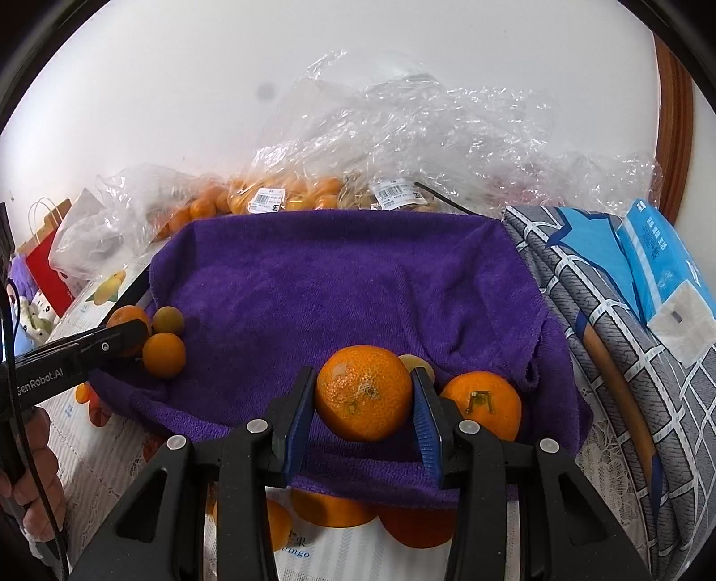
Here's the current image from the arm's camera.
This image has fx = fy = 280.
Prompt: I'm trying to tell which is farther from the camera, the spot at pixel (351,221) or the spot at pixel (508,459).
Response: Between the spot at pixel (351,221) and the spot at pixel (508,459), the one lying at greater depth is the spot at pixel (351,221).

Prompt: distance from camera to the spot at pixel (159,271)? No need to be exact.
Response: In camera coordinates, the spot at pixel (159,271) has a depth of 209 mm.

Prompt: Compute the depth of the spot at pixel (273,230) in camera coordinates. No need to be exact.
Response: Along the camera's viewing axis, the spot at pixel (273,230) is 253 mm out.

Prompt: How far is the spot at pixel (432,288) from me, looking through this camera? No need to be exact.
Response: The spot at pixel (432,288) sits 195 mm from the camera.

Prompt: Say which is more distant from the camera: the spot at pixel (210,312) or the spot at pixel (541,435).
Response: In terms of distance to the camera, between the spot at pixel (210,312) and the spot at pixel (541,435) the larger belongs to the spot at pixel (210,312).

Prompt: I need the actual distance from the spot at pixel (159,271) to the spot at pixel (432,288), not the on-screen one. No need to be exact.
Response: The direct distance between the spot at pixel (159,271) and the spot at pixel (432,288) works out to 245 mm.

Prompt: How long would a straight line from the spot at pixel (541,435) to the spot at pixel (273,230) be? No need to be exact.
Response: The distance from the spot at pixel (541,435) to the spot at pixel (273,230) is 267 mm.

